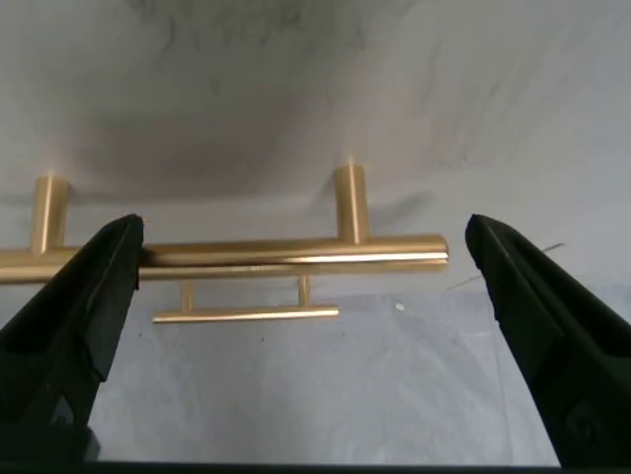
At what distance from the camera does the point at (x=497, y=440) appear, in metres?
0.543
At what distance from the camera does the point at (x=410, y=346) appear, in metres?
0.559
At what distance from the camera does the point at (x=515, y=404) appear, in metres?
0.554
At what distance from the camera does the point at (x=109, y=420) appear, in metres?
0.508
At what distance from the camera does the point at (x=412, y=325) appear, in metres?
0.565
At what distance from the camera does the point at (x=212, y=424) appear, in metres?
0.521
